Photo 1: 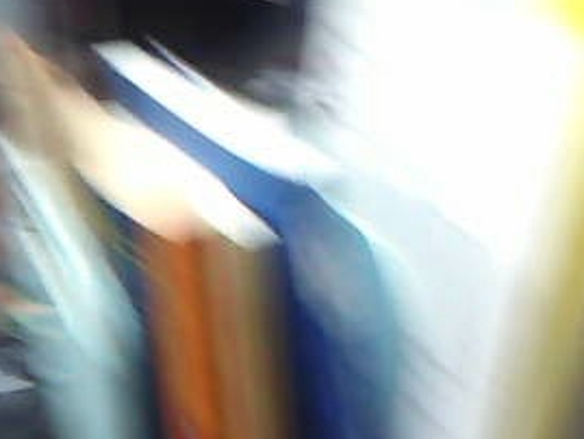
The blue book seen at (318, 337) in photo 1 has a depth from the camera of 35.5 cm.
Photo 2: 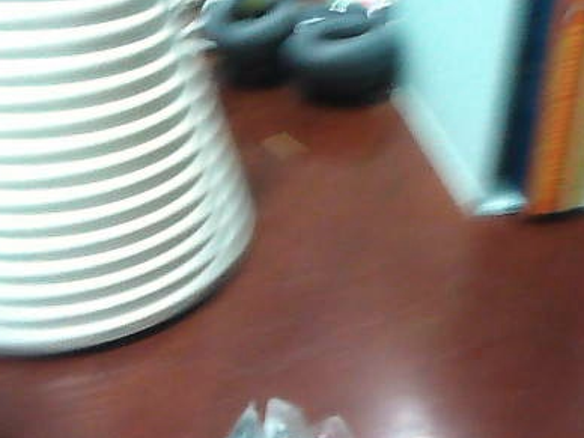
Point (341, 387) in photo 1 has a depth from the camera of 36.2 cm.
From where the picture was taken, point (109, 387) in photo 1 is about 34.8 cm away.
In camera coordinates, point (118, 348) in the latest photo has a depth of 29.5 cm.
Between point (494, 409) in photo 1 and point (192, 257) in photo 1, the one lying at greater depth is point (494, 409) in photo 1.
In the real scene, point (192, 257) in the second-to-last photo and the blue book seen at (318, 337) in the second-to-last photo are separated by 6.9 cm, point to point.
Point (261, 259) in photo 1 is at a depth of 32.8 cm.
